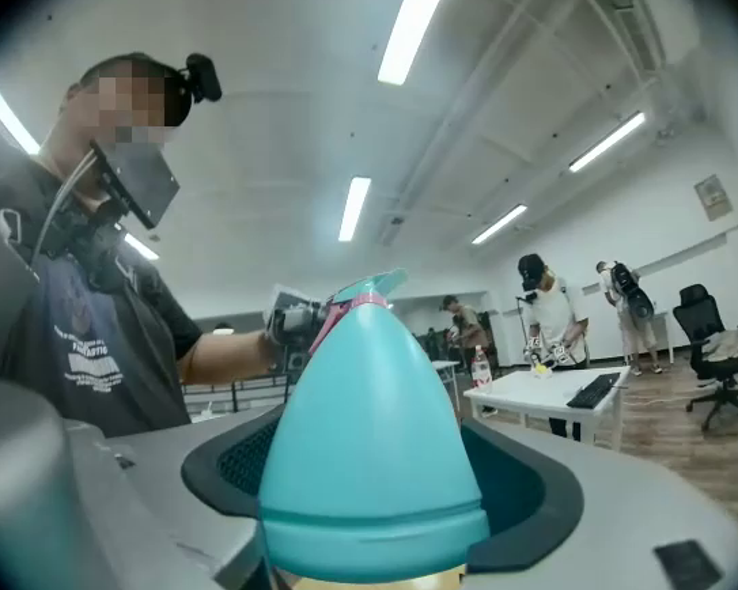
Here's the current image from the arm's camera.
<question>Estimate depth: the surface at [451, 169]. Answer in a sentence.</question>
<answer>The estimated depth of the surface at [451, 169] from the camera is 3.07 m.</answer>
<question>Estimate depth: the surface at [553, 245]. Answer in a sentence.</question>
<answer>The estimated depth of the surface at [553, 245] from the camera is 3.67 m.</answer>
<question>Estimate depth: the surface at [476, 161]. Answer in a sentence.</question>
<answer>The estimated depth of the surface at [476, 161] from the camera is 2.87 m.</answer>
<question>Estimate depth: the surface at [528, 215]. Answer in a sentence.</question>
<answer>The estimated depth of the surface at [528, 215] from the camera is 3.86 m.</answer>
